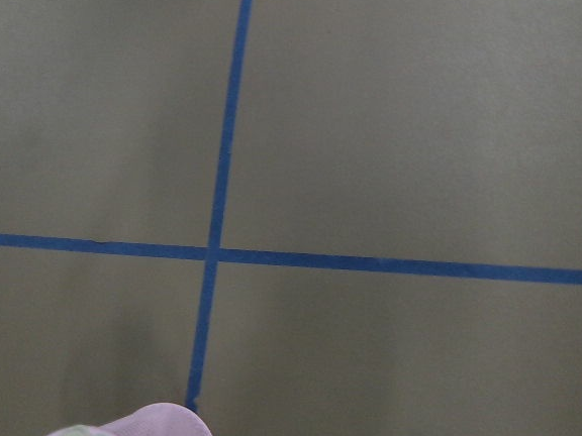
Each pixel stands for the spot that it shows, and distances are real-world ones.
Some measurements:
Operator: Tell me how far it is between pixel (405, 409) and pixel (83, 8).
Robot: My estimate is 43.4 cm.
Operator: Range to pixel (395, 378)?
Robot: Looks like 31.2 cm.
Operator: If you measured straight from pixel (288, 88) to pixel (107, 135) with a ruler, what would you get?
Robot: My estimate is 15.9 cm.
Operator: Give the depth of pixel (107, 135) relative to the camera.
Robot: About 39.2 cm from the camera.
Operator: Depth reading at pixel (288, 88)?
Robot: Its depth is about 37.0 cm.
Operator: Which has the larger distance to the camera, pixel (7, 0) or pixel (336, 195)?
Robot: Pixel (7, 0).
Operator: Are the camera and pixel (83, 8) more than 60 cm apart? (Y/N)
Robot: N
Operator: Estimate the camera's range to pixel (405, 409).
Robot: It's roughly 30.7 cm from the lens.
